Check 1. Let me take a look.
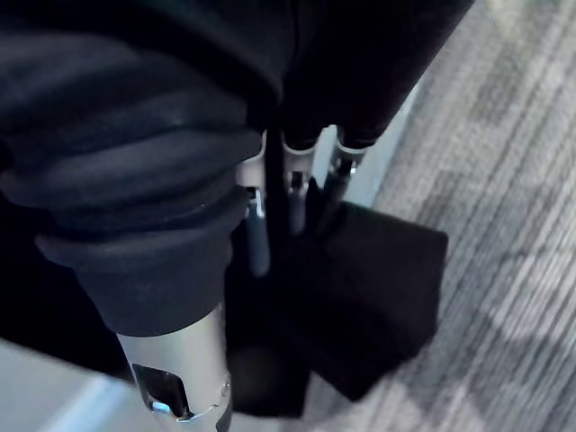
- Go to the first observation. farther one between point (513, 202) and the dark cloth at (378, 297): Point (513, 202).
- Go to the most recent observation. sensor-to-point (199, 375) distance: 0.07 metres.
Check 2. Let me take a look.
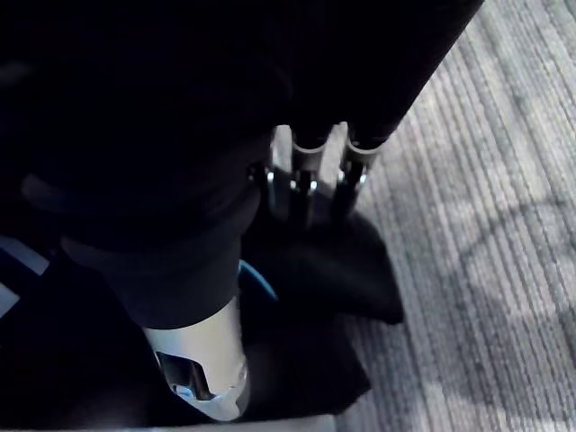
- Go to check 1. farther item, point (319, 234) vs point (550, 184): Point (550, 184).
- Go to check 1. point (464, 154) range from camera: 0.26 metres.
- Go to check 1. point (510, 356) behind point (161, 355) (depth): 0.16 metres.
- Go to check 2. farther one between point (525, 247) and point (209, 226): Point (525, 247).
